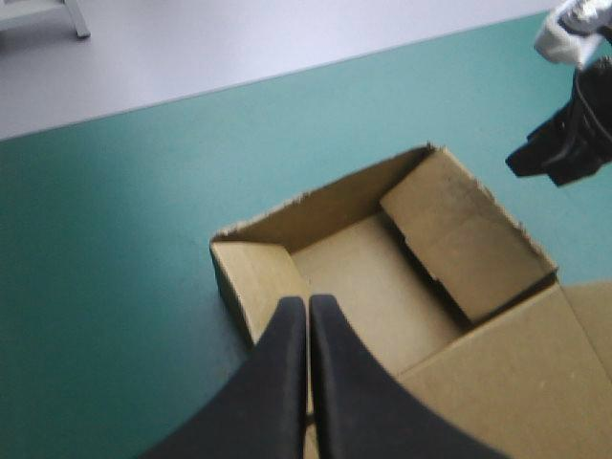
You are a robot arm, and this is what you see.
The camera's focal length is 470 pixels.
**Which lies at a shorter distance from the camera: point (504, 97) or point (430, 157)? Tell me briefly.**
The nearer one is point (430, 157).

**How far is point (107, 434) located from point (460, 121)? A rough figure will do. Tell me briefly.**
0.58 metres

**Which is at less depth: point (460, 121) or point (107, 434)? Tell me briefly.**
Point (107, 434) is nearer the lens.

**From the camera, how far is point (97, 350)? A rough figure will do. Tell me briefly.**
Somewhere near 0.48 metres.

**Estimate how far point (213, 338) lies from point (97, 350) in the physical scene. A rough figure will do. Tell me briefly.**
Around 0.12 metres.

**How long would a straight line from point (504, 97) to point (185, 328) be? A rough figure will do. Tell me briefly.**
Around 0.56 metres.

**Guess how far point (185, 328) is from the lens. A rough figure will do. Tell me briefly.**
I'd say 0.50 metres.

